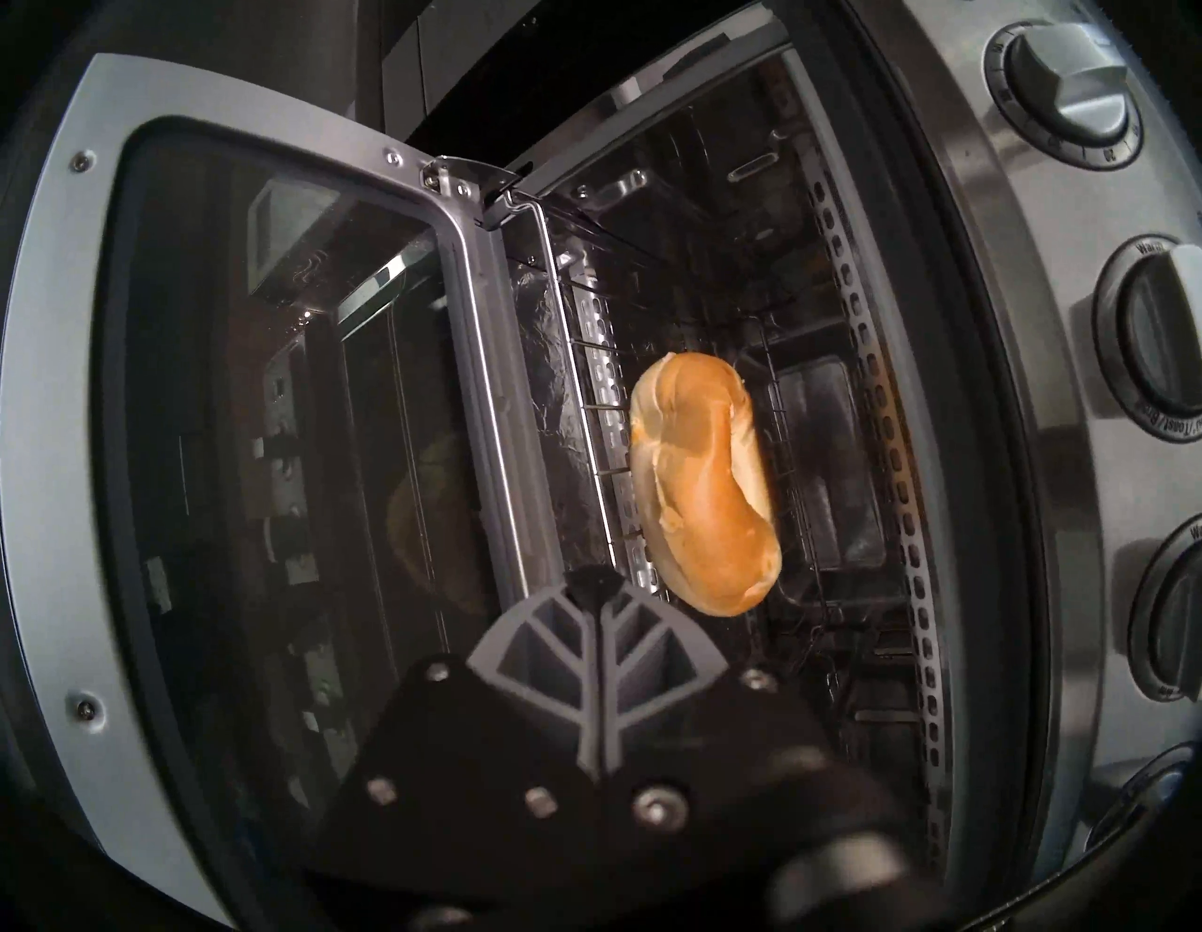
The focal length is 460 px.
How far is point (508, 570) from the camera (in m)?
0.199
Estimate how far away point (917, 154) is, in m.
0.110
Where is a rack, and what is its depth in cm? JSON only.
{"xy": [603, 415], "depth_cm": 27.8}
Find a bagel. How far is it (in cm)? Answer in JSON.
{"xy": [706, 481], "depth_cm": 15.4}
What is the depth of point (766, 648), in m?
0.396
